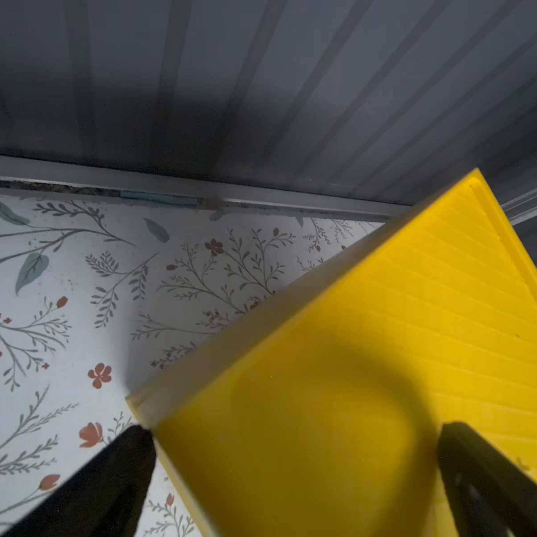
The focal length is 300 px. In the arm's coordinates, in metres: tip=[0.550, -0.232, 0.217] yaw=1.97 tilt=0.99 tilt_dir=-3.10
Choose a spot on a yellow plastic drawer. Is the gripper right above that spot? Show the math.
Yellow plastic drawer: at (422, 334)
Spot straight below the gripper: (291, 438)
Offset right in the picture ≈ 0.045 m
Offset up in the picture ≈ 0.031 m
Picture right, in the arm's axes = (cos(yaw), sin(yaw)) = (cos(1.97), sin(1.97)) = (-0.389, 0.921)
Picture up, in the arm's axes = (-sin(yaw), cos(yaw)) = (-0.921, -0.389)
Move = offset right × picture right + offset up × picture up = 0.045 × (-0.389, 0.921) + 0.031 × (-0.921, -0.389) = (-0.046, 0.029) m
New position = tip + move = (0.550, -0.232) + (-0.046, 0.029) = (0.504, -0.203) m
Distance to move = √((-0.046)² + 0.029²) = 0.054 m
Lined up (within 0.02 m)? 0.054 ≥ 0.02, so no
